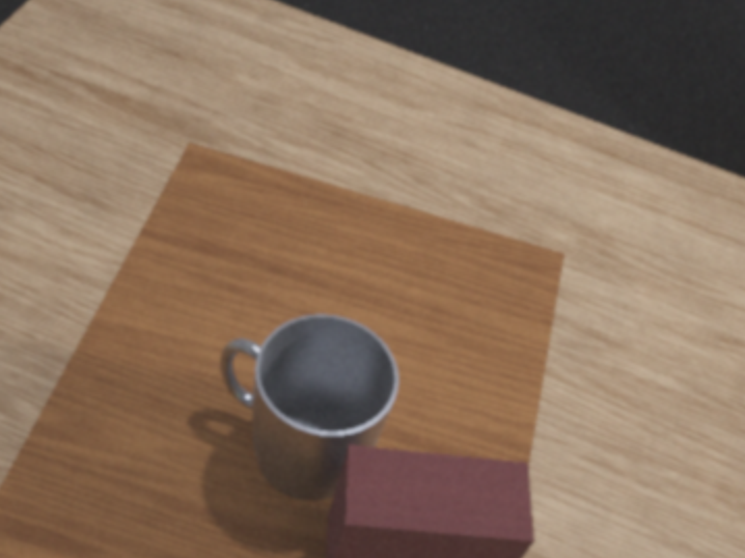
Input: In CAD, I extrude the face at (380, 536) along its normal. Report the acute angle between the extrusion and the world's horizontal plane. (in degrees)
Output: 2
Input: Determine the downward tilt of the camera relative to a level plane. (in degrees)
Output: 50
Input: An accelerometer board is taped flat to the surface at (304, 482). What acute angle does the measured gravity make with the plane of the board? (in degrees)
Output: 5
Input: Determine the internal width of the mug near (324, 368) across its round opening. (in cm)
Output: 9
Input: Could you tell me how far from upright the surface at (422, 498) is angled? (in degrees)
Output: 90
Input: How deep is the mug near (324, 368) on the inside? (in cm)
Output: 10
